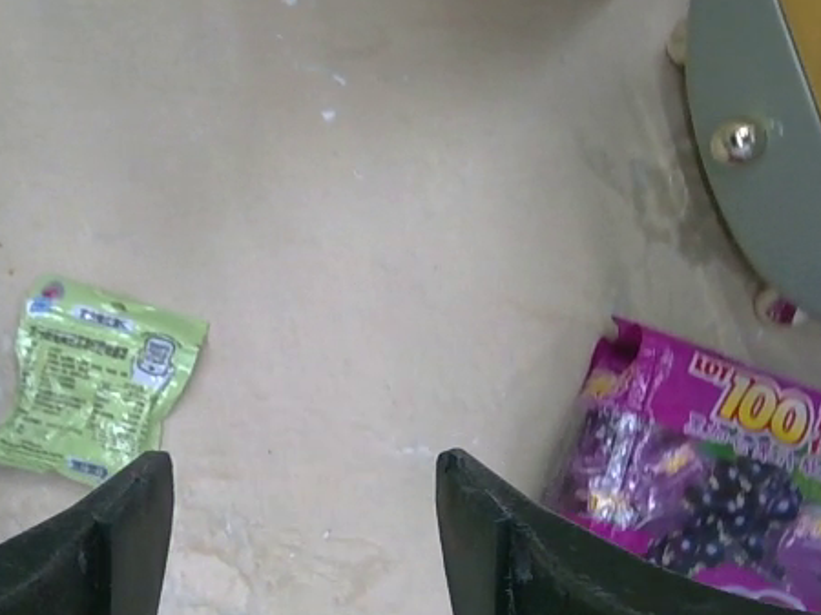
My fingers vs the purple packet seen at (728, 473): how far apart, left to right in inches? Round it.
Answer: 7 in right
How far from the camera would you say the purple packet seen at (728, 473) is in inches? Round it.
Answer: 12 in
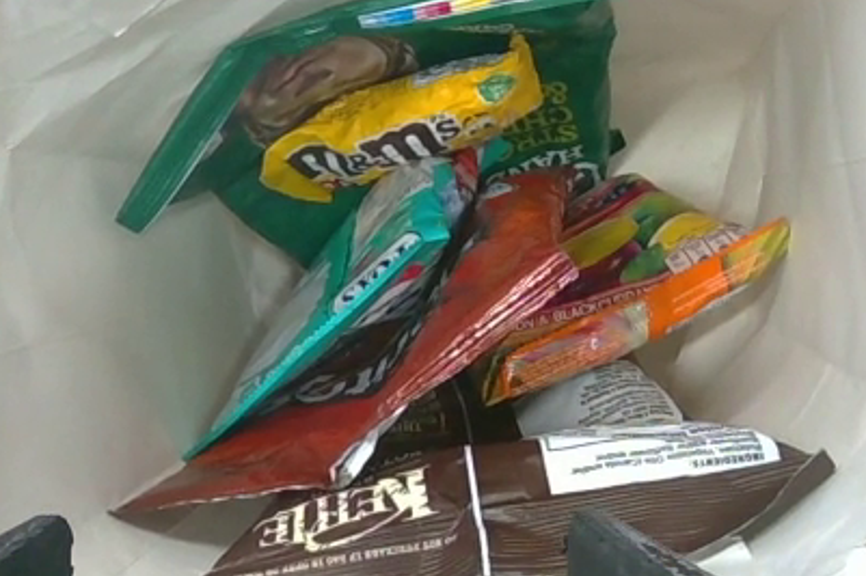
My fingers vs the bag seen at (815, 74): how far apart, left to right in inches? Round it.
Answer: 6 in right
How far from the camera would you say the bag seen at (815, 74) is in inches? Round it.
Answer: 11 in
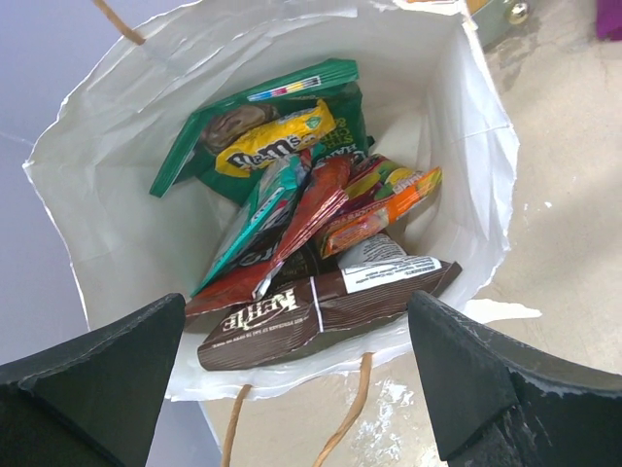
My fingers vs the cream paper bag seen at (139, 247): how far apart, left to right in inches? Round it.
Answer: 5 in left
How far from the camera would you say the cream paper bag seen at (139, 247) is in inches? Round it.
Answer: 11 in
